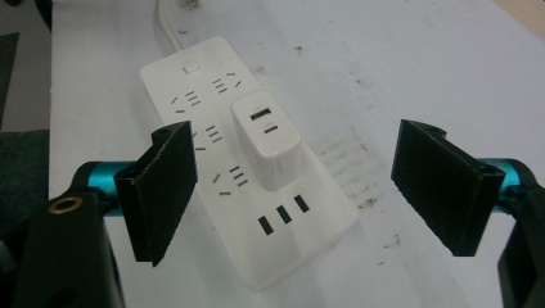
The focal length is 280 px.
How far does the camera sit from the surface at 257,185? 0.196 metres
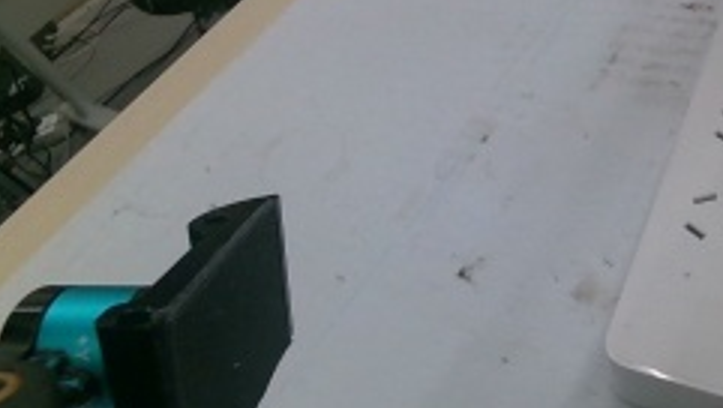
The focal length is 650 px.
How far does the camera sit from the surface at 535,94? 0.313 metres
